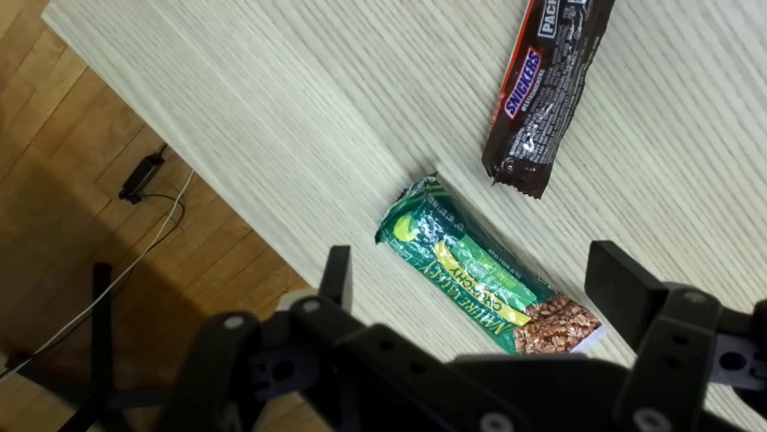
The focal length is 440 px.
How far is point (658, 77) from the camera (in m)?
0.209
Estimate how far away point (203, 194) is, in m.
1.070
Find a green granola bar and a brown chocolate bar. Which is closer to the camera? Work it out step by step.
Green granola bar: at (479, 273), depth ~ 23.1 cm
Brown chocolate bar: at (541, 102), depth ~ 19.4 cm
Comparison: 19.4 < 23.1
Closer: brown chocolate bar
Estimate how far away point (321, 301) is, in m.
0.115
